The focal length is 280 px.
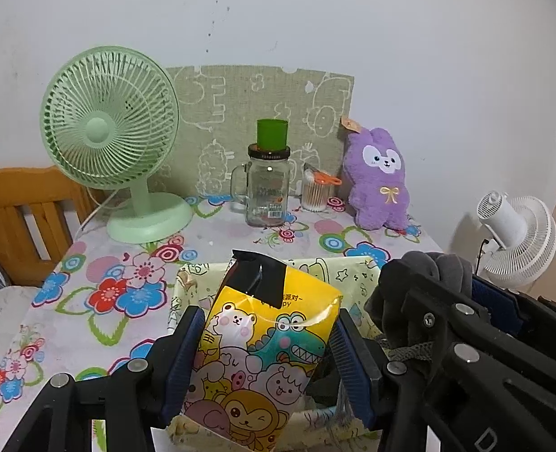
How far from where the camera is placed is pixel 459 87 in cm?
52.9

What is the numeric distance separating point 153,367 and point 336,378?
0.184 meters

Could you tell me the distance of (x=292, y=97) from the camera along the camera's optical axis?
1.713 ft

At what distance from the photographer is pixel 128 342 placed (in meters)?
0.265

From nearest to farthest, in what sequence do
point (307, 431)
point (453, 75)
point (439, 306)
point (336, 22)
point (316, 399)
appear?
1. point (439, 306)
2. point (307, 431)
3. point (316, 399)
4. point (336, 22)
5. point (453, 75)

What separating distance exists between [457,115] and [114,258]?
32.52 inches

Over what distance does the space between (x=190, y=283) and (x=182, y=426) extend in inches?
5.30

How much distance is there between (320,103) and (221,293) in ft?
1.726

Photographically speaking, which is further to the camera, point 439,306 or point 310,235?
point 310,235

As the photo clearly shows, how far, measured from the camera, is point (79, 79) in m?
0.251

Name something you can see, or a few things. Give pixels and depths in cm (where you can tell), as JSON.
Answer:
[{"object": "glass jar", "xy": [266, 192]}, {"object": "yellow cartoon tissue pack", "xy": [262, 358], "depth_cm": 9.0}, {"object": "cloth basket", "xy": [190, 281], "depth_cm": 23.8}]

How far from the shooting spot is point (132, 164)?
0.337 meters

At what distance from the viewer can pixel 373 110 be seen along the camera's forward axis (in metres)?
0.552

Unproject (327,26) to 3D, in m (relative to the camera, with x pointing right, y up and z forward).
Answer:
(0.103, 0.404, 0.448)

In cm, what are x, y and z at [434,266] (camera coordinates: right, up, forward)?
(6.6, -1.6, 10.4)

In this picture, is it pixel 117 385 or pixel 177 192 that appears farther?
pixel 177 192

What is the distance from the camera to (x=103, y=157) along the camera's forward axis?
31.1 cm

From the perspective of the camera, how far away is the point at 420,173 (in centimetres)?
64.4
